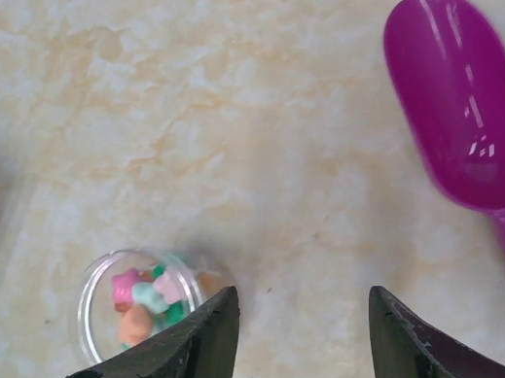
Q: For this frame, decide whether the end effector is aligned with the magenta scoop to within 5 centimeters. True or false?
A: False.
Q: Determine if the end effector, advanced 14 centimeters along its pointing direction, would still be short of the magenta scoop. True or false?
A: False.
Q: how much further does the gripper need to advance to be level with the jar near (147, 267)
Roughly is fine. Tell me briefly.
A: Roughly 8 centimeters ahead of the tips.
